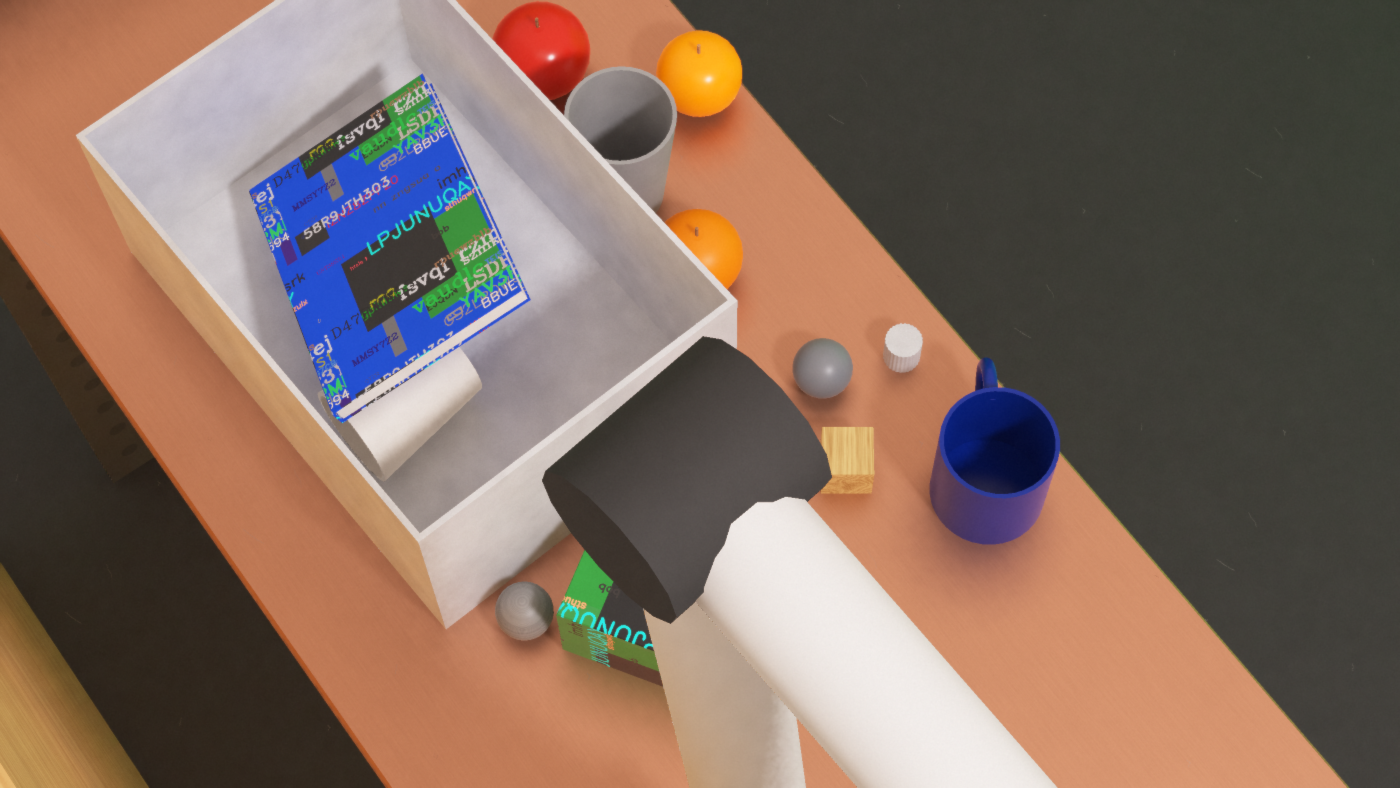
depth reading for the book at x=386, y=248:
172 cm
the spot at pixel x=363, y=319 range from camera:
170 cm
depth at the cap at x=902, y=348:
177 cm
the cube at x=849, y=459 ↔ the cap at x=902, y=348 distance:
10 cm
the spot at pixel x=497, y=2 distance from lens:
192 cm
